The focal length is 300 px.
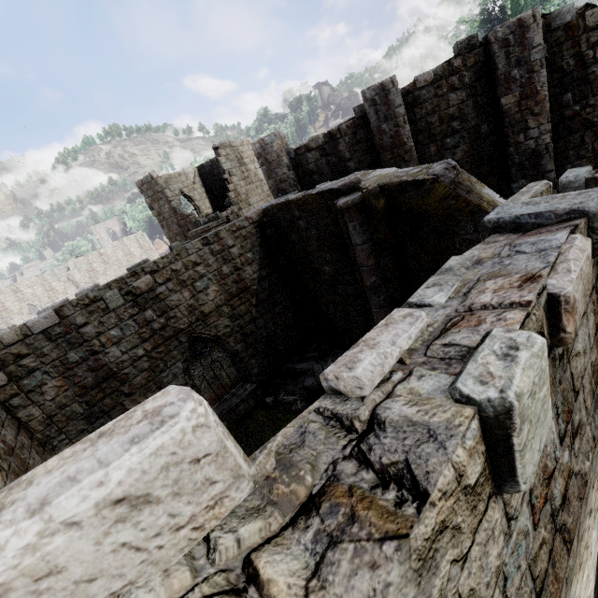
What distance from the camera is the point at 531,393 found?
1.04 metres

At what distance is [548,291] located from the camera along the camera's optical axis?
4.75 feet

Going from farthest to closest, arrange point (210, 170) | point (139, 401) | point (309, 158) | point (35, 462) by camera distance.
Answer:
point (210, 170) → point (309, 158) → point (139, 401) → point (35, 462)

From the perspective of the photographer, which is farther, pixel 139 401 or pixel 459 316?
pixel 139 401

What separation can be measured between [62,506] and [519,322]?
1.60 meters

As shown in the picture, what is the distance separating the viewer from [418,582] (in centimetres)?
79

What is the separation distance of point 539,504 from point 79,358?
9.74 metres

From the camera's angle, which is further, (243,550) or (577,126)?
(577,126)

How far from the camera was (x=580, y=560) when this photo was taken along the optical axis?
9.18 ft

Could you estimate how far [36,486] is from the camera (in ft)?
2.38

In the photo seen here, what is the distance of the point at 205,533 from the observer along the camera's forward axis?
2.89 feet

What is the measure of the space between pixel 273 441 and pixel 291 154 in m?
14.0

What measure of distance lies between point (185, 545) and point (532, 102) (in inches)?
569

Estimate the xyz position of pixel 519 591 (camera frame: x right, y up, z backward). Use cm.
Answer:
(106, -141, -144)

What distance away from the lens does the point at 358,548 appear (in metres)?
0.78

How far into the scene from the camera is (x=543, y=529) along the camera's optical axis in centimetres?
167

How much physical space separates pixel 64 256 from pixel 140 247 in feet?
100

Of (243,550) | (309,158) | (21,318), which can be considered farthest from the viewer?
(21,318)

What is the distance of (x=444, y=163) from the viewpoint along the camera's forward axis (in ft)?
21.2

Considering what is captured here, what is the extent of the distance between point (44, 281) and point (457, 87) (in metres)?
46.1

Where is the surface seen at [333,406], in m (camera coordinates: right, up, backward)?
(0.15, -0.47, -1.31)

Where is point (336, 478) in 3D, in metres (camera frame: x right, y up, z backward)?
(0.13, -0.60, -0.99)

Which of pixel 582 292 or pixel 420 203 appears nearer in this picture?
pixel 582 292
